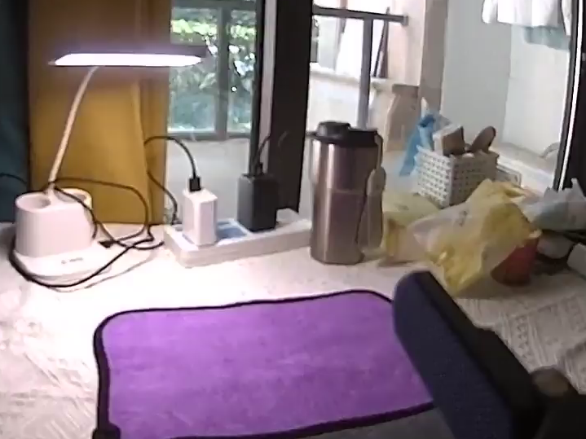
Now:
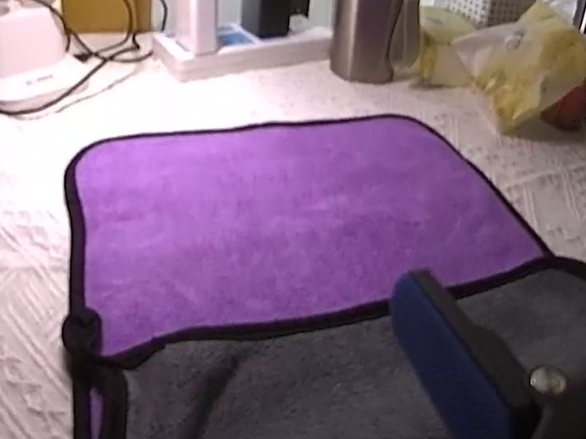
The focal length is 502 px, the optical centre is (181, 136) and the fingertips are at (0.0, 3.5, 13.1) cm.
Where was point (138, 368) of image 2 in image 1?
out of view
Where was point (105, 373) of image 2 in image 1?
out of view
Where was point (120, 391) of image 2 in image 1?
out of view
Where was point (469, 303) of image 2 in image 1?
[396, 423]
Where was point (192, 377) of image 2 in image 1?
out of view
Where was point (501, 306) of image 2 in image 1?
[423, 424]
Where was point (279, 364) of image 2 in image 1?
out of view
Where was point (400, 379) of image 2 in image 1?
out of view
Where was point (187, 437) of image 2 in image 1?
out of view
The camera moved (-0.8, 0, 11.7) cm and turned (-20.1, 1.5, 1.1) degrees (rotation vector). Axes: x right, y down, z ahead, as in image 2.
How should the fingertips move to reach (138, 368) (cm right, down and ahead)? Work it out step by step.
Match in image 1: out of view, so can't triangulate
Depth by eye ≈ 19.4 cm
Right of the camera ≈ -1.8 cm
Down from the camera ≈ 9.8 cm
From the fingertips = (right, down, depth) − fingertips = (-1.8, 9.8, 19.4) − (0.0, 3.5, 13.1) = (-1.8, 6.3, 6.3) cm
Is that point where the fingertips would close? no
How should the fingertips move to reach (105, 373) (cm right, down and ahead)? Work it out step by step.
Match in image 1: out of view, so can't triangulate
Depth by eye ≈ 19.6 cm
Right of the camera ≈ -3.2 cm
Down from the camera ≈ 10.2 cm
From the fingertips = (right, down, depth) − fingertips = (-3.2, 10.2, 19.6) − (0.0, 3.5, 13.1) = (-3.2, 6.7, 6.5) cm
Is that point where the fingertips would close? no
